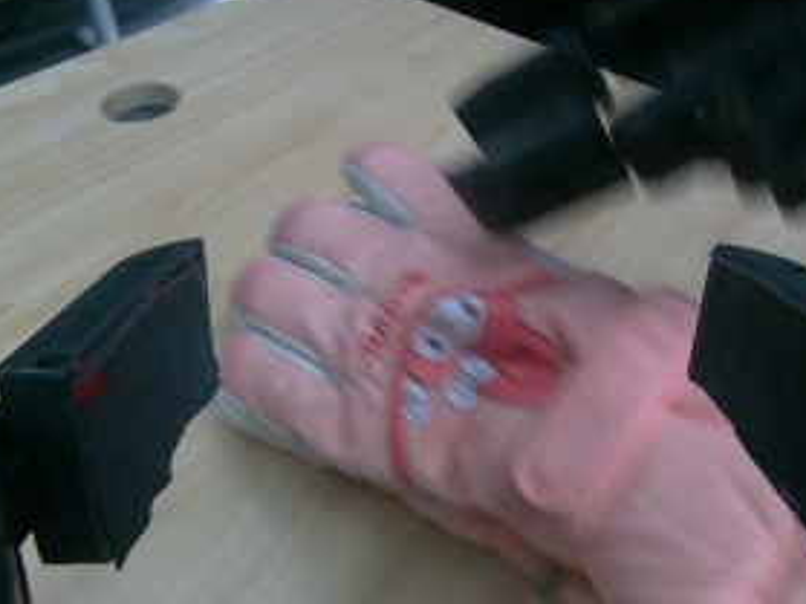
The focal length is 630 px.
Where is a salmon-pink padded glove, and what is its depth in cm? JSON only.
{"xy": [452, 365], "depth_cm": 18.4}
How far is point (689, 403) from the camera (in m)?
0.159
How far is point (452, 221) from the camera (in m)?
0.212
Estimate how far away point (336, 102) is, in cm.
41.6
